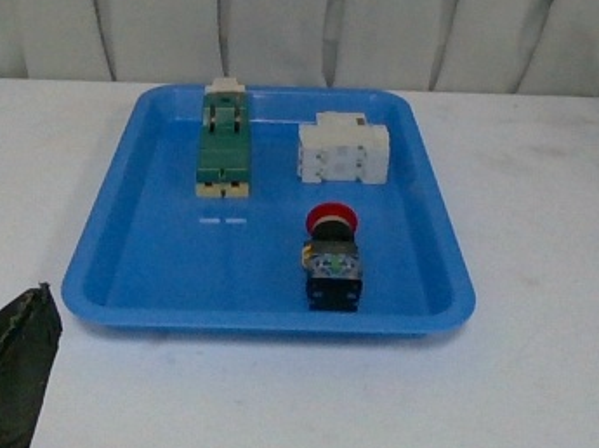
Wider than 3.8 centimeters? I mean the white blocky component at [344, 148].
Yes.
